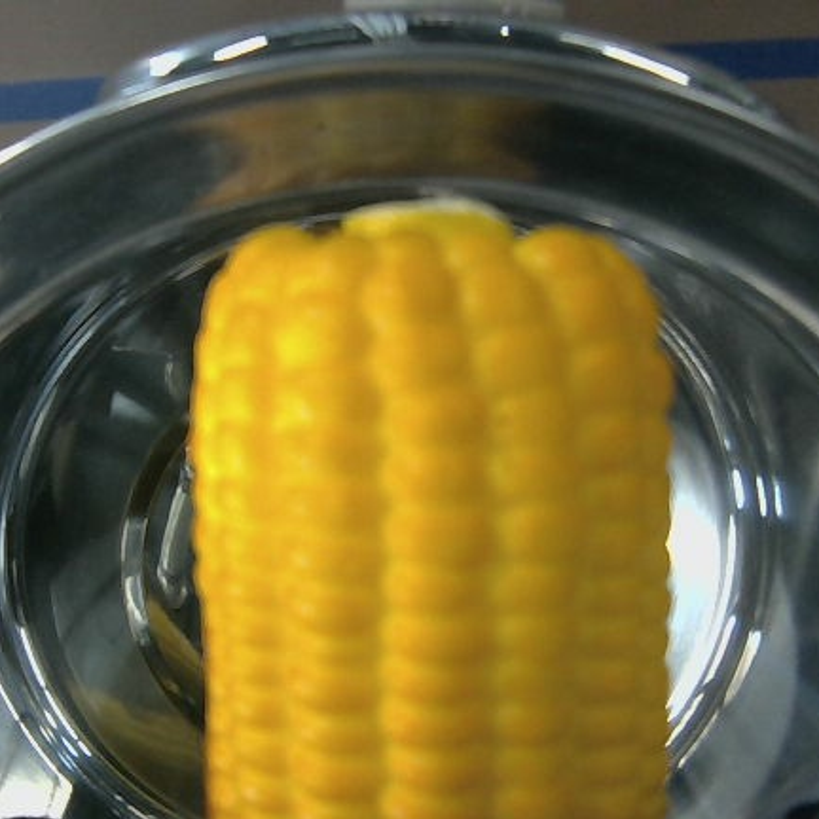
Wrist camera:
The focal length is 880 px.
Is the corn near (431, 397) less than 4 cm from the gripper's fingertips? Return a boolean.
Answer: false
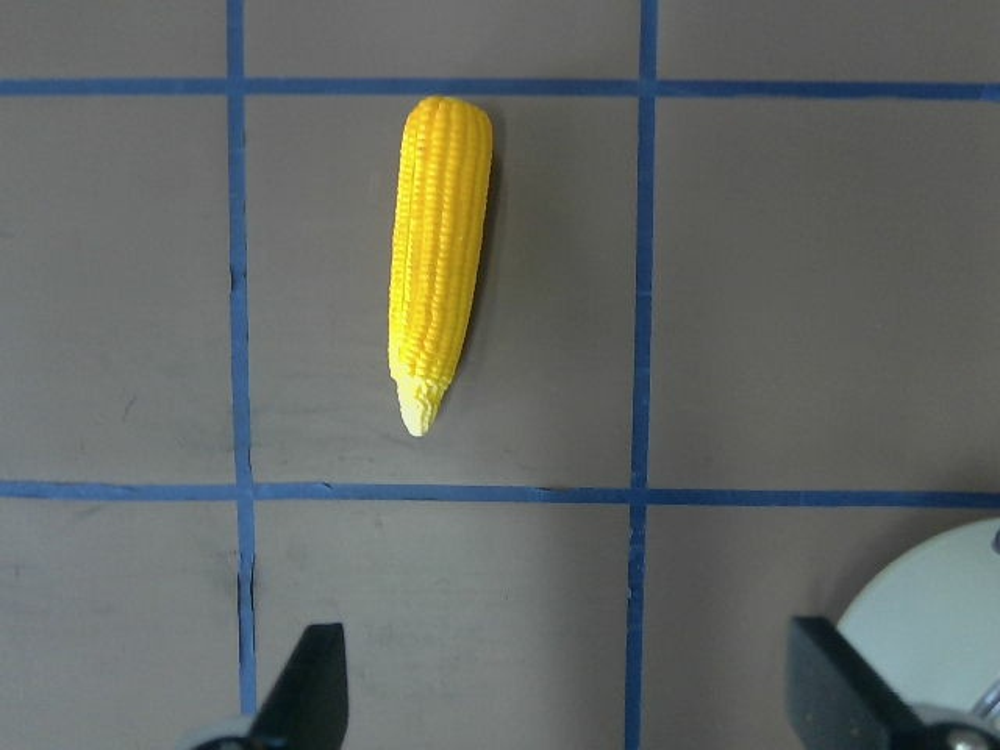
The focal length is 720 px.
Is the corn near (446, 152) less than 72 cm from the gripper's fingertips? Return a boolean.
Answer: true
